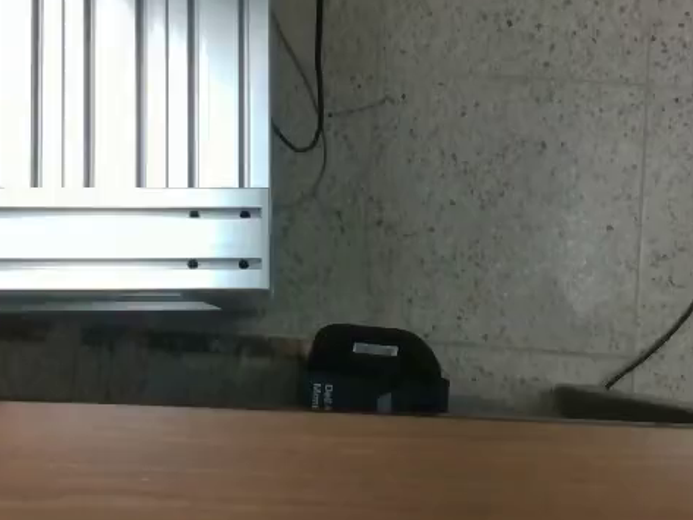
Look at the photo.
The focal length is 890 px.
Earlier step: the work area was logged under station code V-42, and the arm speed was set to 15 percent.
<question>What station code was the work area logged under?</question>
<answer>Station code V-42.</answer>
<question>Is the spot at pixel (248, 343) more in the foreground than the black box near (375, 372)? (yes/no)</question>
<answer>No.</answer>
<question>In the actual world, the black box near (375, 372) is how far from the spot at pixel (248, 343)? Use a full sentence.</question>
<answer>The black box near (375, 372) and the spot at pixel (248, 343) sit about 0.44 meters from each other.</answer>
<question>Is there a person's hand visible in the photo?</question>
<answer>No, there isn't.</answer>
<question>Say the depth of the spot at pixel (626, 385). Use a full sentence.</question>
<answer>Relative to the camera, the spot at pixel (626, 385) sits at a depth of 1.32 meters.</answer>
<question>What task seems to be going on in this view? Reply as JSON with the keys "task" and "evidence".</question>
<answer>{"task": "unclear", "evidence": "no object is being held or moved in view"}</answer>
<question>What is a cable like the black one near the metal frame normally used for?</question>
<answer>It is normally used to carry electrical power or signals between devices.</answer>
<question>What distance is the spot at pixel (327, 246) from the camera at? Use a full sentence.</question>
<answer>Along the camera's viewing axis, the spot at pixel (327, 246) is 1.29 meters out.</answer>
